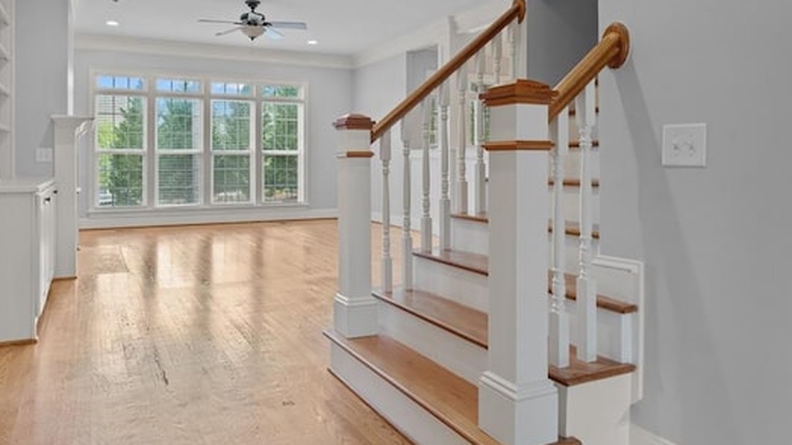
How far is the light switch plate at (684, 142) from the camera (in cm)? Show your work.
Edges: (661, 145), (706, 145)
Actual size ≈ 14.0 cm
Size in pixels = 706 − 661 = 45 px
Focal length ≈ 550 px
Depth = focal length × actual size / size in pixels = 550 × 14.0 / 45 = 171.1 cm
